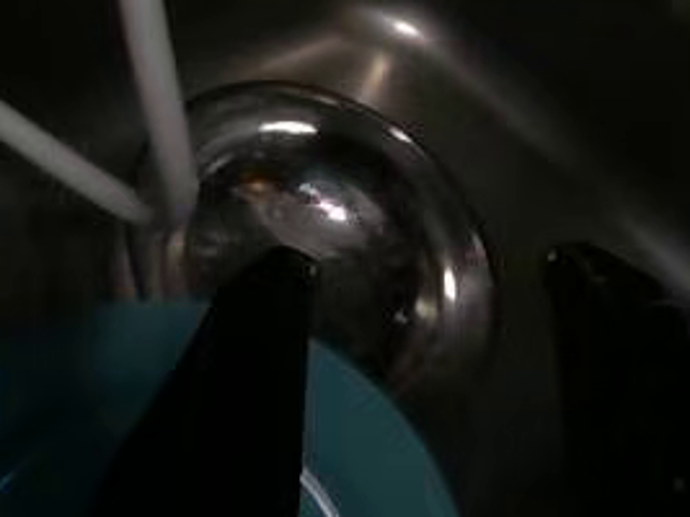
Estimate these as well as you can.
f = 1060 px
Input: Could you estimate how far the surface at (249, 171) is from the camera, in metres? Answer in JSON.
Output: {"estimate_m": 0.420}
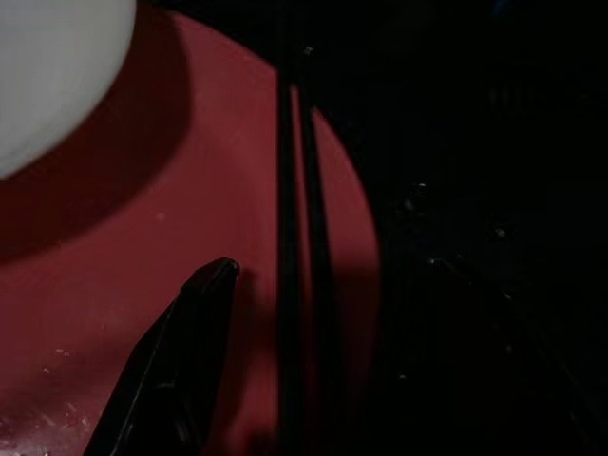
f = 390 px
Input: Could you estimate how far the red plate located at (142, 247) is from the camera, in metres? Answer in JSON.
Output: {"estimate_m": 0.122}
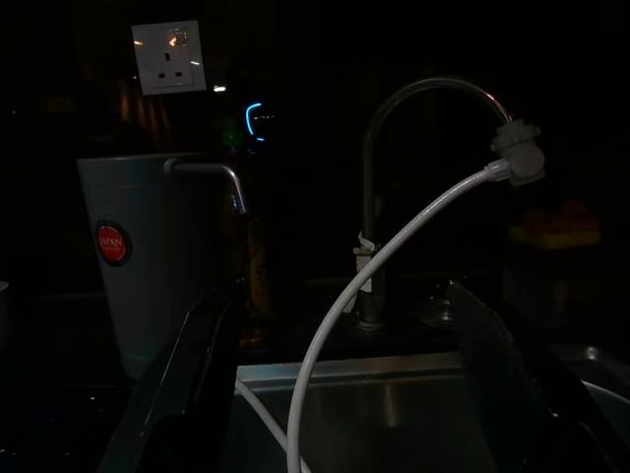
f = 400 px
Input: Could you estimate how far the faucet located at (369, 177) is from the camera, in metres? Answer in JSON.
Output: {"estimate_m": 0.473}
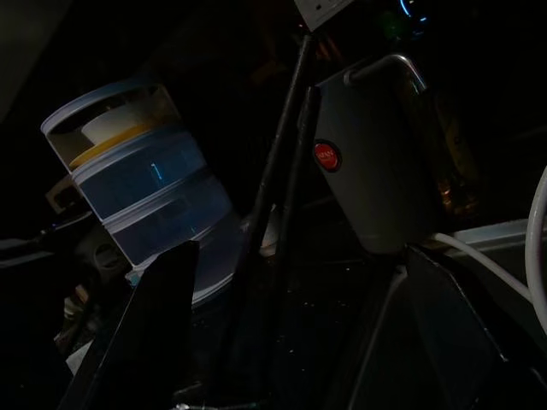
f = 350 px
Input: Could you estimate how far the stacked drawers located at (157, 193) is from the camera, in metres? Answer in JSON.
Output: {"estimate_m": 0.599}
